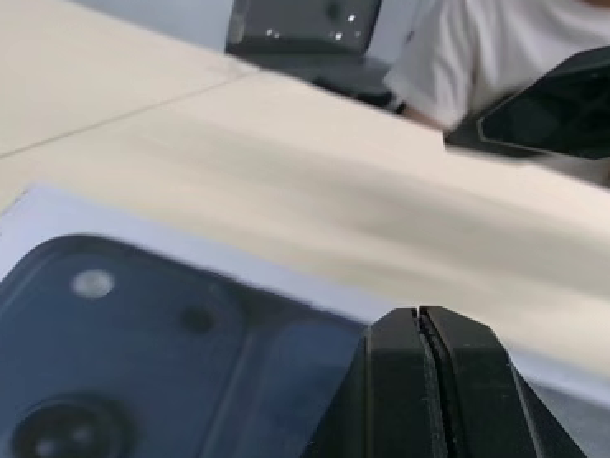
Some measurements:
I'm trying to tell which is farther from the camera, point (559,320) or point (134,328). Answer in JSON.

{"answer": "point (559,320)"}

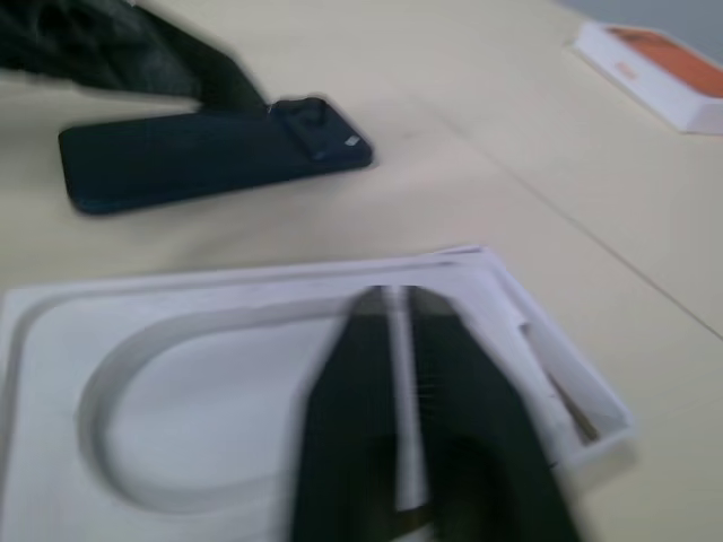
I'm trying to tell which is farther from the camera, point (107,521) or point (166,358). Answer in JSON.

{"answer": "point (166,358)"}

